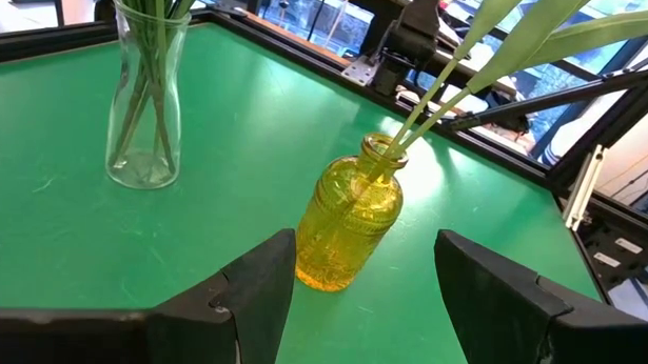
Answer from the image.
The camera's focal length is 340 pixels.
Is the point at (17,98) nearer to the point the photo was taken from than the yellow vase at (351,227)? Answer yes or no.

No

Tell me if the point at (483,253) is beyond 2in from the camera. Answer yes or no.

Yes

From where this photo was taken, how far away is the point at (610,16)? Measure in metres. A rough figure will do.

0.16

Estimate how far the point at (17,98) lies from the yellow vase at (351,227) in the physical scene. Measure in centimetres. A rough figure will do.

34

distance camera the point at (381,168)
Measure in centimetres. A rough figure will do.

22

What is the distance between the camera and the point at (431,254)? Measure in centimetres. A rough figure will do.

36

